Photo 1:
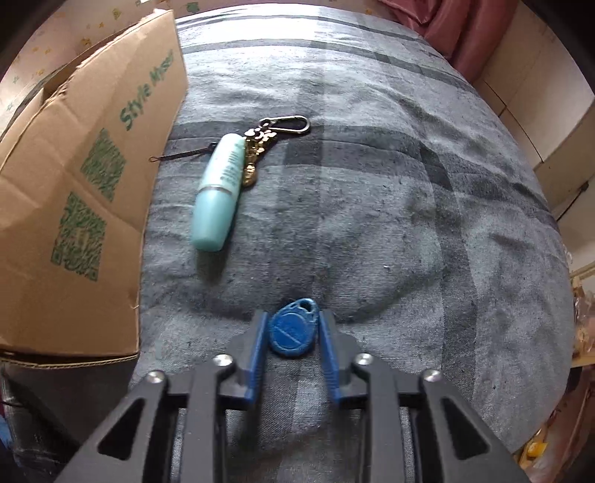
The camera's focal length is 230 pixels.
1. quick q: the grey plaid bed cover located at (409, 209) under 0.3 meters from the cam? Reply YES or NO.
YES
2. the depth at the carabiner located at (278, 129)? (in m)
It's about 0.170 meters away.
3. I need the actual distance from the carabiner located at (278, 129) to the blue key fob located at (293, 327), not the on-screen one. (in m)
Around 0.155 meters, point to point.
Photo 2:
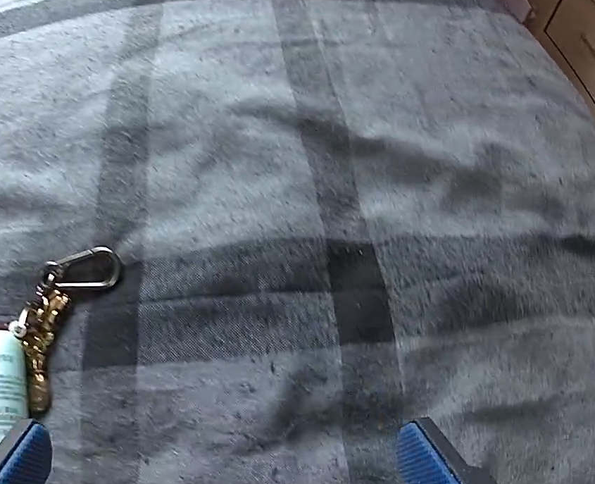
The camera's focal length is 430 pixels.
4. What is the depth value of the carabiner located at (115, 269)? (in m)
It's about 0.197 meters away.
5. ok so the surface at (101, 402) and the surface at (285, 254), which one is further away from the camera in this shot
I think the surface at (285, 254).
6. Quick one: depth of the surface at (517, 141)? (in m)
I'd say 0.261 meters.
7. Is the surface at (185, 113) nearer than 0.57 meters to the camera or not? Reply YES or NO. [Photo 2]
YES
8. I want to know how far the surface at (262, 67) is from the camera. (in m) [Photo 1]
The depth is 0.218 meters.
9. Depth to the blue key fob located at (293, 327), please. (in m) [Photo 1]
Roughly 0.112 meters.
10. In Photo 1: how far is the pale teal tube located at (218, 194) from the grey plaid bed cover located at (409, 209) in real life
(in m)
Looks like 0.126 meters.
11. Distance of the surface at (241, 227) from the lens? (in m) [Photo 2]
It's about 0.211 meters away.
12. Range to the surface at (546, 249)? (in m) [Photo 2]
Roughly 0.221 meters.
